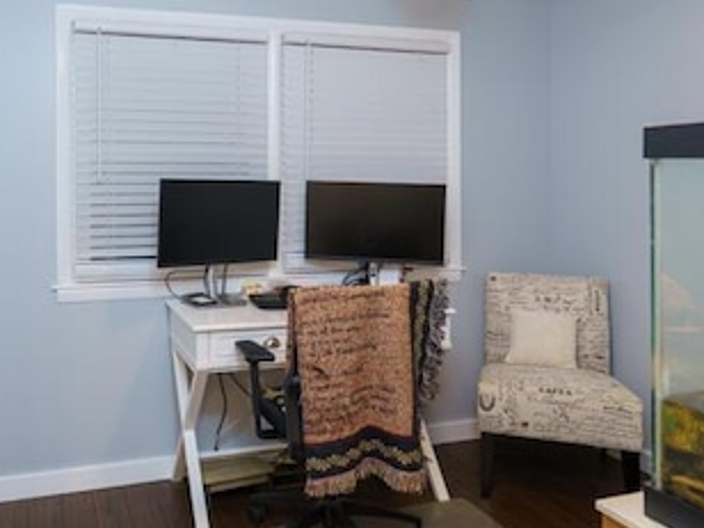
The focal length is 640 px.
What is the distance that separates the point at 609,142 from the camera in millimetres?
3424

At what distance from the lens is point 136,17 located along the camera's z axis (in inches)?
104

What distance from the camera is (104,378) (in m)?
2.82

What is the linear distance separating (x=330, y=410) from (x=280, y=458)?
95cm

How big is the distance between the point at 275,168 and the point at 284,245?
0.38m

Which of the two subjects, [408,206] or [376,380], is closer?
[376,380]

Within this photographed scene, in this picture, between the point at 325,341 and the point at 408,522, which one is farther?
the point at 408,522

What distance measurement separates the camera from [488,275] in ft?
11.7

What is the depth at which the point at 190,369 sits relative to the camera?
2.68 m

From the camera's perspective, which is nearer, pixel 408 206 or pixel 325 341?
pixel 325 341

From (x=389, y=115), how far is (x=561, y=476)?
1.87 m

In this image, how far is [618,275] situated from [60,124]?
2.74 m

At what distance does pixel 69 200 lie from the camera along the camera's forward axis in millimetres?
2637

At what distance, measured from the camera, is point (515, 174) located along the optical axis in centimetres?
368

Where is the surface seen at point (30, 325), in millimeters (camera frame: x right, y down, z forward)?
(-1393, 271, 2645)

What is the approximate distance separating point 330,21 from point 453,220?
1.23m

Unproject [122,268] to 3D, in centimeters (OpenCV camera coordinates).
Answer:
(-104, 2, 279)

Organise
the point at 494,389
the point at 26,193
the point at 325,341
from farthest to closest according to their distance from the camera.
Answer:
the point at 494,389 → the point at 26,193 → the point at 325,341

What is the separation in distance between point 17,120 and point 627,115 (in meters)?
2.86

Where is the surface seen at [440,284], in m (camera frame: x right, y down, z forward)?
(0.29, 0.06, 2.39)

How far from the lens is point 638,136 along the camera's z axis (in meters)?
3.26

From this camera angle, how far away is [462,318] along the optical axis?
3.61m

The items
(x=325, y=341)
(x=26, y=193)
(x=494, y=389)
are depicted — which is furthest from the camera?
(x=494, y=389)
